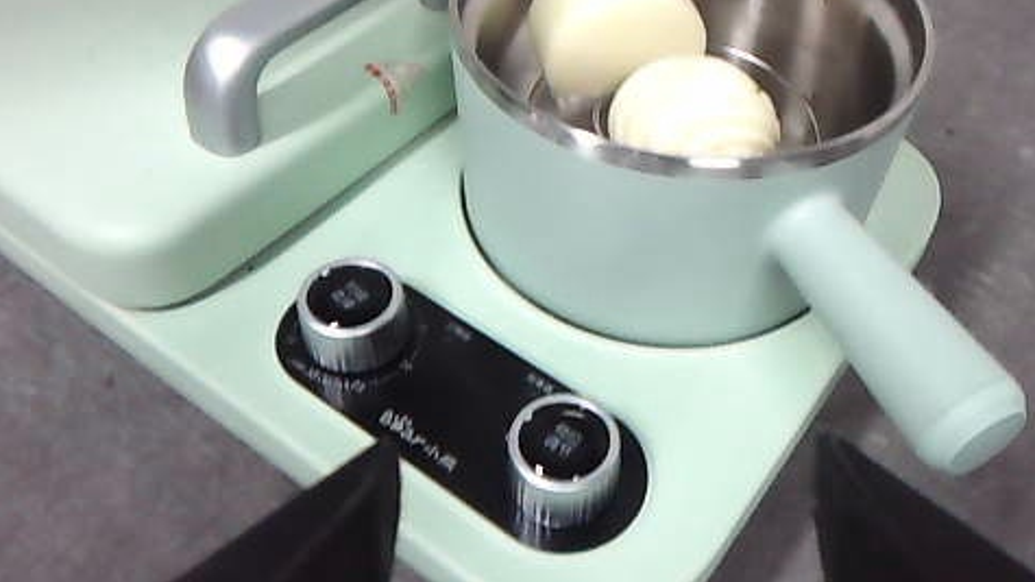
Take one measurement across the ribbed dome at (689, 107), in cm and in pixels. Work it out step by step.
Physical span ≈ 5.4 cm
Endpoints: (609, 107), (772, 107)
Span in pixels = 772 - 609 = 163 px
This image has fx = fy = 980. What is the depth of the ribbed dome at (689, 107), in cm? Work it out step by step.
Depth = focal length * physical span / span in pixels = 980 * 5.4 / 163 = 32.5 cm
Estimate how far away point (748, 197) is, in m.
0.278
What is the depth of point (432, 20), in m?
0.386
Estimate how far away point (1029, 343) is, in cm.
41.2
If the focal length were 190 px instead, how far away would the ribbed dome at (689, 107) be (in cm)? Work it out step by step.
Depth = focal length * physical span / span in pixels = 190 * 5.4 / 163 = 6.3 cm
